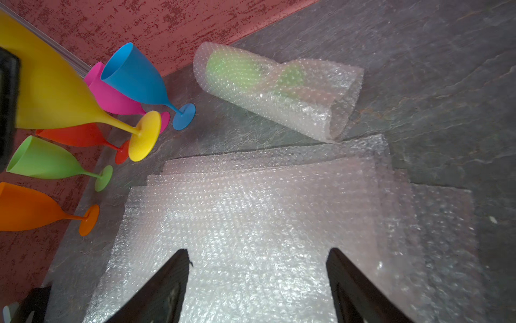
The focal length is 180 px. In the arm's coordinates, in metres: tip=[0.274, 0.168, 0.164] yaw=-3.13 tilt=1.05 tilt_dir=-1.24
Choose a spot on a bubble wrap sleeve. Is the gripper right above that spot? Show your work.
Bubble wrap sleeve: pixel (307, 111)
Spot straight below the gripper: (310, 264)
Error right in the picture ≈ 0.027 m
Error up in the picture ≈ 0.147 m
Picture right, in the arm's axes = (cos(yaw), sin(yaw)) = (cos(-3.13), sin(-3.13)) = (-1.000, -0.012)
Picture up, in the arm's axes = (-sin(yaw), cos(yaw)) = (0.012, -1.000)
Move = error right × picture right + error up × picture up = 0.027 × (-1.000, -0.012) + 0.147 × (0.012, -1.000) = (-0.025, -0.147) m
Target = tip + move = (0.274, 0.168) + (-0.025, -0.147) = (0.249, 0.021) m
Length of the move = √((-0.025)² + (-0.147)²) = 0.149 m
Lined up (within 0.02 m)? 0.149 ≥ 0.02, so no
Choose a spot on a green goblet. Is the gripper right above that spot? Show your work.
Green goblet: pixel (232, 70)
Spot straight below the gripper: (310, 264)
Error right in the picture ≈ -0.079 m
Error up in the picture ≈ 0.262 m
Picture right, in the arm's axes = (cos(yaw), sin(yaw)) = (cos(-3.13), sin(-3.13)) = (-1.000, -0.012)
Picture up, in the arm's axes = (-sin(yaw), cos(yaw)) = (0.012, -1.000)
Move = error right × picture right + error up × picture up = -0.079 × (-1.000, -0.012) + 0.262 × (0.012, -1.000) = (0.082, -0.261) m
Target = tip + move = (0.274, 0.168) + (0.082, -0.261) = (0.356, -0.093) m
Length of the move = √(0.082² + (-0.261)²) = 0.274 m
Lined up (within 0.02 m)? 0.274 ≥ 0.02, so no
